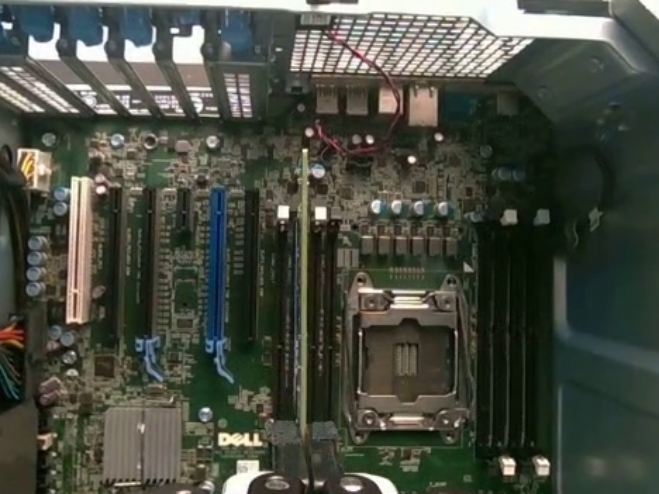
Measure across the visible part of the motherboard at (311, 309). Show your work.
Real size ~ 29.6 cm
Edge pixels: (48, 317), (532, 303)
Size in the image = sqrt((532 - 48)**2 + (317 - 303)**2) = 484 px
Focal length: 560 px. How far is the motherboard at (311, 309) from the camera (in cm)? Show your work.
Distance = focal length * real size / size in the image = 560 * 29.6 / 484 = 34.2 cm
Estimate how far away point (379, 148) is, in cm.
34.4
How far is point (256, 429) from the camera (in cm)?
33.6
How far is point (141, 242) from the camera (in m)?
0.336
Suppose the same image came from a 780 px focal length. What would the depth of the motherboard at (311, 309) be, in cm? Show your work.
Distance = focal length * real size / size in the image = 780 * 29.6 / 484 = 47.7 cm
